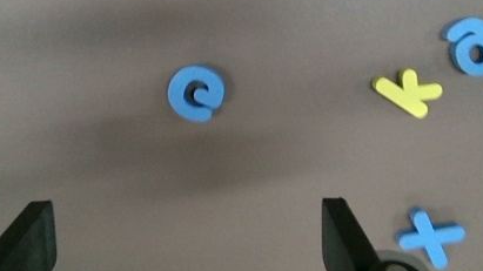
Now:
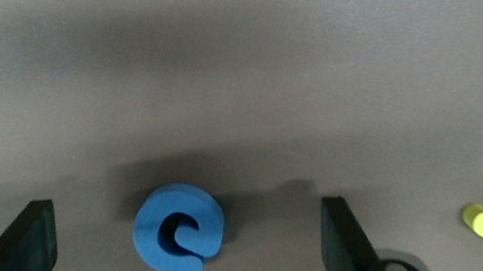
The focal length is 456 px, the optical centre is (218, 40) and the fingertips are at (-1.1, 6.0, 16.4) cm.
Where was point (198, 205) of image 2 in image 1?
[208, 76]
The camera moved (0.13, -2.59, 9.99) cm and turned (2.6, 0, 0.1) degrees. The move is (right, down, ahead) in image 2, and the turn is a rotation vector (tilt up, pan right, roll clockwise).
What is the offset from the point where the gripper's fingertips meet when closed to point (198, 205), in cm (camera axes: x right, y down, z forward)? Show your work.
In image 1: (208, 76)
Lens distortion: small
With the camera's turn undone = (208, 76) rotated by (-2.6, 0, -0.1) degrees = (208, 97)
Disparity in y = 97 − 205 = -108 px
Pixels from centre = 97 − 40 = 57 px
Depth = (focal length × move down − pixels from centre × move ahead) ÷ disparity = (456 × (-2.59) − 57 × 9.99) ÷ (-108) = (-1181.04 − 569.43) ÷ (-108) = -1750.47 ÷ (-108) = 16.2 cm
Right of the camera = (x − centre x) × depth ÷ focal length = (198 − 218) × 16.2 ÷ 456 = -0.7 cm
Down from the camera = (y − centre y) × depth ÷ focal length = (205 − 40) × 16.2 ÷ 456 = 5.9 cm
From the fingertips = (right, down, depth) − fingertips = (-0.7, 5.9, 16.2) − (-1.1, 6.0, 16.4) = (0.4, -0.1, -0.2) cm
Between the fingers? yes
